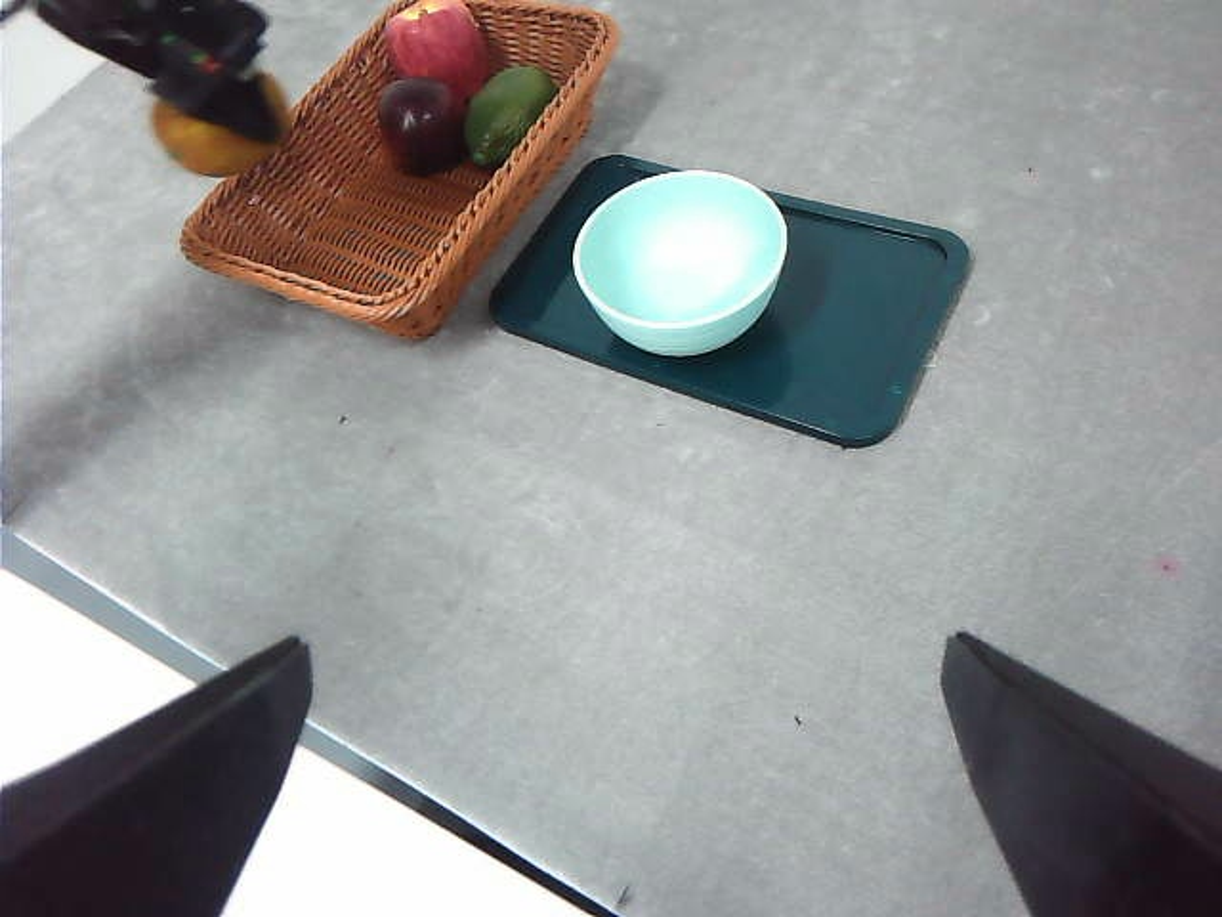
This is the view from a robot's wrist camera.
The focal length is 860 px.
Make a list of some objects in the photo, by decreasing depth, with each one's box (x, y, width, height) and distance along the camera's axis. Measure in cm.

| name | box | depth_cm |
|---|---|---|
| brown wicker basket | [181, 0, 438, 338] | 61.6 |
| red apple | [386, 0, 103, 105] | 60.6 |
| dark purple fruit | [378, 78, 88, 98] | 58.0 |
| green avocado | [464, 67, 94, 101] | 57.3 |
| light green bowl | [573, 170, 214, 185] | 53.0 |
| dark green tray | [491, 155, 479, 292] | 50.2 |

